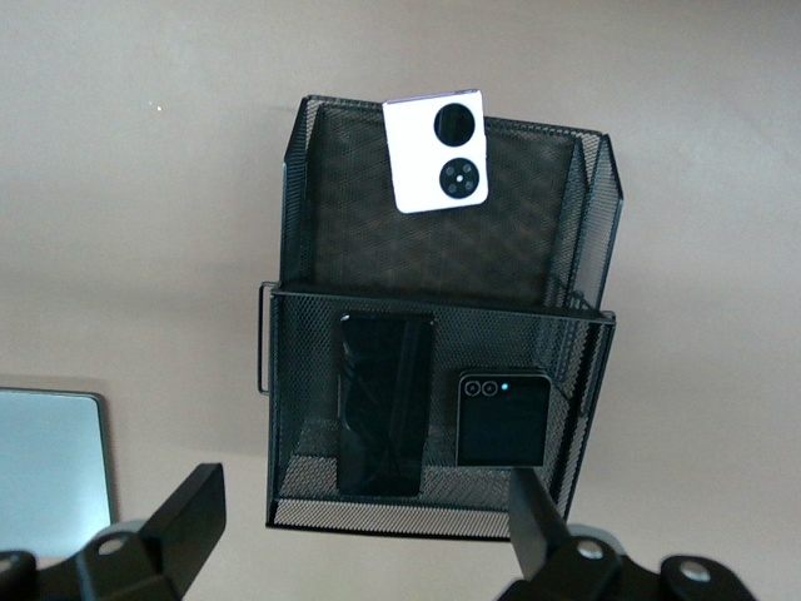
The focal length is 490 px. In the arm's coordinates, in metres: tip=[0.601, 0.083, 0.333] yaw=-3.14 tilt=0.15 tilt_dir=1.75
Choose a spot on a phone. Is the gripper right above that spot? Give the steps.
Phone: at (384, 374)
Where the gripper would land: (379, 315)
Error right in the image ≈ 0.004 m
Error up in the image ≈ -0.046 m
Image right, in the arm's axes = (cos(yaw), sin(yaw)) = (cos(-3.14), sin(-3.14)) = (-1.000, -0.002)
Image up, in the arm's axes = (-sin(yaw), cos(yaw)) = (0.002, -1.000)
Move = error right * image right + error up * image up = 0.004 * (-1.000, -0.002) + (-0.046) * (0.002, -1.000) = (-0.004, 0.046) m
Goal = tip + move = (0.601, 0.083) + (-0.004, 0.046) = (0.597, 0.129) m
Distance to move = sqrt((-0.004)^2 + 0.046^2) = 0.046 m
Lined up (within 0.02 m)? 0.046 >= 0.02, so no
